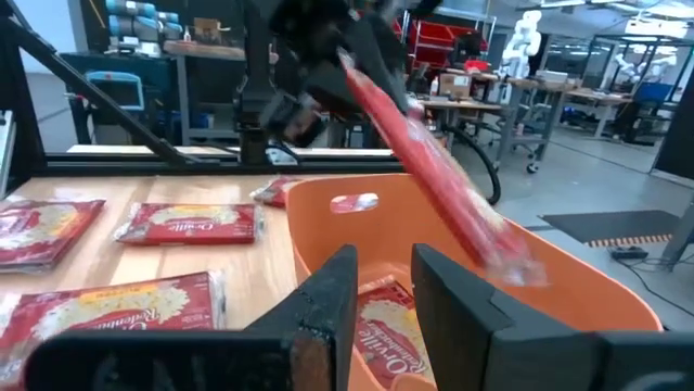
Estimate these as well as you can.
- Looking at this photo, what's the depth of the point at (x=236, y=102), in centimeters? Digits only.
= 62.7
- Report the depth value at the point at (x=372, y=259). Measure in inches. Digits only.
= 16.8
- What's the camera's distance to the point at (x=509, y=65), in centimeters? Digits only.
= 327.4
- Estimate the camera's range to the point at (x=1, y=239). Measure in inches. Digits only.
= 14.9
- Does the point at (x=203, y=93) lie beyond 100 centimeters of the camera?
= Yes.
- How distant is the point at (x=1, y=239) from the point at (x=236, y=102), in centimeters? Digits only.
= 37.2
